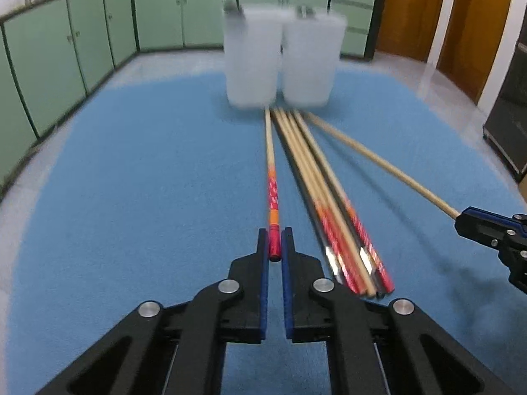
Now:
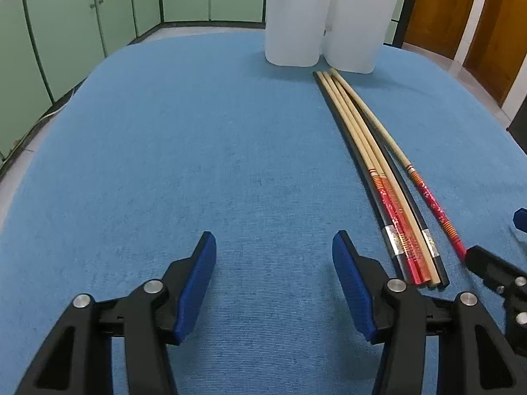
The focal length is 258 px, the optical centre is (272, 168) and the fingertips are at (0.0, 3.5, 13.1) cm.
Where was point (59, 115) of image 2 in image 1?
[44, 153]
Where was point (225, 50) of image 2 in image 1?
[193, 94]
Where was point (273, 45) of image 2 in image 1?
[233, 87]
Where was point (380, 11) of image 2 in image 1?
[329, 48]
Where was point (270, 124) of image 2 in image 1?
[231, 166]
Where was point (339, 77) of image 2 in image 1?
[294, 115]
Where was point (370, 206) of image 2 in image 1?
[313, 231]
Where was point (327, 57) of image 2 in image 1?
[284, 94]
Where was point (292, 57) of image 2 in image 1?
[251, 96]
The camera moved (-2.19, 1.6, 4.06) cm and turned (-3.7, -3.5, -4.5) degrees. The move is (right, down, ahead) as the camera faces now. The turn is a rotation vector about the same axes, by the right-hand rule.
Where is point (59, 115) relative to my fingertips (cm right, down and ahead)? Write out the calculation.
Match in image 1: (44, 153)
Lens distortion: too large to triangulate
Estimated depth ≈ 20.3 cm
Right of the camera ≈ -23.2 cm
Down from the camera ≈ -5.8 cm
From the fingertips = (right, down, depth) − fingertips = (-23.2, -5.8, 20.3) − (0.0, 3.5, 13.1) = (-23.2, -9.3, 7.2) cm
Would the fingertips close on that exact spot? no
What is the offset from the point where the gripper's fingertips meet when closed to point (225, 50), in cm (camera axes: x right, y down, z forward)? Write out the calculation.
Match in image 1: (193, 94)
Lens distortion: too large to triangulate
Estimated depth ≈ 30.8 cm
Right of the camera ≈ -6.2 cm
Down from the camera ≈ -15.4 cm
From the fingertips = (right, down, depth) − fingertips = (-6.2, -15.4, 30.8) − (0.0, 3.5, 13.1) = (-6.2, -18.9, 17.7) cm
Would the fingertips close on that exact spot? no
